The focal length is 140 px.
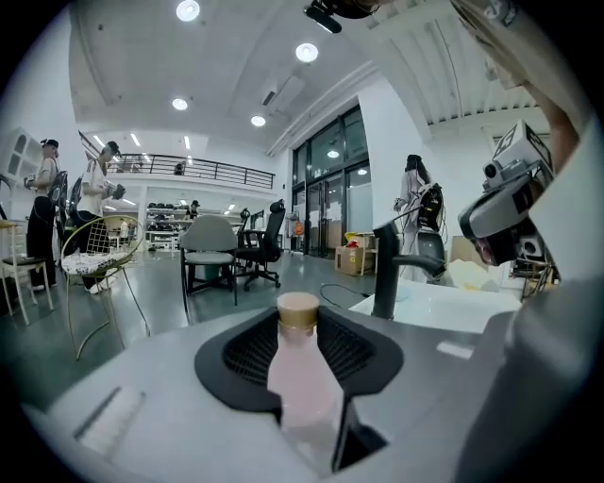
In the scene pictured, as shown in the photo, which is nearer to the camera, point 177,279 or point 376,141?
point 177,279

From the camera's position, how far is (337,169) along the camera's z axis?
3.83 meters

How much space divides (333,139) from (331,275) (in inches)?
167.79

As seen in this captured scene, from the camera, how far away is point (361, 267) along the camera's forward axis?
2.40 meters

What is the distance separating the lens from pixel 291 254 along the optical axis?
16.547ft

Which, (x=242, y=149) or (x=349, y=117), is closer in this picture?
(x=349, y=117)

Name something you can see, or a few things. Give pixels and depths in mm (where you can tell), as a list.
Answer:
- faucet (387,274): 230 mm
- pale pink bottle (300,377)

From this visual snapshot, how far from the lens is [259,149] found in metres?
5.84

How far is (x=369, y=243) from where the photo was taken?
8.282ft

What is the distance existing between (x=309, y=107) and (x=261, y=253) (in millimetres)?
4982

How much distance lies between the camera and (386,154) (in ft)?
7.97

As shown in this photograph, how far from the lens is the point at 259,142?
18.484 feet

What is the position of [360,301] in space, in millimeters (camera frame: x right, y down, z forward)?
(624, 649, 1362)

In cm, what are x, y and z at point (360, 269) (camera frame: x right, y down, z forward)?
(108.7, 53.5, 242.0)

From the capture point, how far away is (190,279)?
4.057 feet

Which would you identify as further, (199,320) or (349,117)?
(349,117)

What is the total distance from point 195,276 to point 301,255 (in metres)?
3.67

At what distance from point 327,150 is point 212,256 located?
15.535 ft
